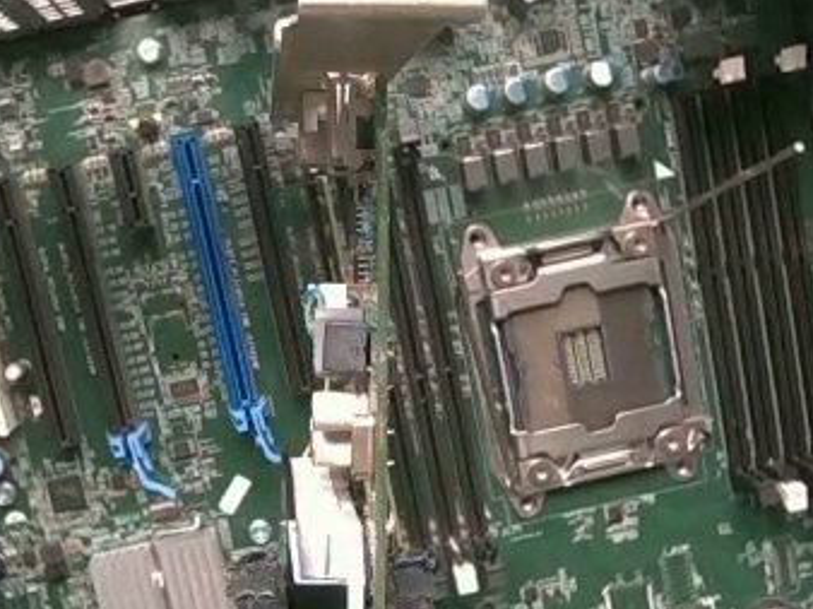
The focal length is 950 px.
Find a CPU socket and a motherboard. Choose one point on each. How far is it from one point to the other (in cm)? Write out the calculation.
CPU socket: pixel (580, 350), depth: about 32.0 cm
Motherboard: pixel (99, 241), depth: about 31.2 cm
Gap across the image: about 16.5 cm
Depth gap = 32.0 - 31.2 = 0.8 cm
Total distance = sqrt(gap across the image^2 + depth gap^2) = sqrt(16.5^2 + 0.8^2) = 16.5 cm
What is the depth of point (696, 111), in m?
0.314
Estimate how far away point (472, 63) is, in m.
0.311
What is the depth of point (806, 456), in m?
0.325
